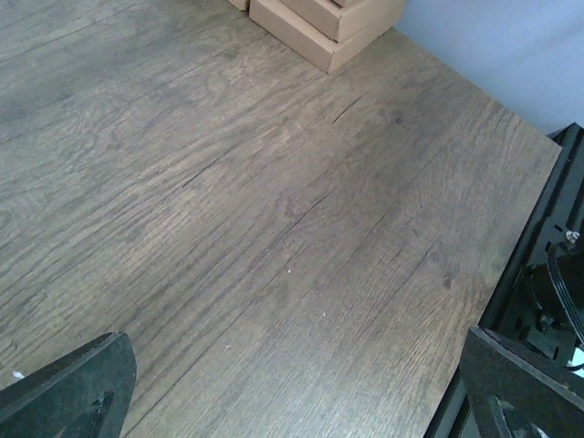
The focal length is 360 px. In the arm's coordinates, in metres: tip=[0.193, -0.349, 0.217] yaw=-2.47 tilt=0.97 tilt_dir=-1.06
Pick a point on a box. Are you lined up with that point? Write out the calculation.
Box: pixel (327, 54)
Where the gripper would land if lowered straight down: (236, 399)
Error right in the picture ~ 0.077 m
Error up in the picture ~ 0.380 m
Picture right, in the arm's axes = (cos(yaw), sin(yaw)) = (cos(-2.47), sin(-2.47)) = (-0.783, -0.622)
Picture up, in the arm's axes = (-sin(yaw), cos(yaw)) = (0.622, -0.783)
Move = error right * picture right + error up * picture up = 0.077 * (-0.783, -0.622) + 0.380 * (0.622, -0.783) = (0.176, -0.345) m
Goal = tip + move = (0.193, -0.349) + (0.176, -0.345) = (0.369, -0.694) m
Length of the move = sqrt(0.176**2 + (-0.345)**2) = 0.387 m
Lined up (within 0.02 m)? 0.387 >= 0.02, so no
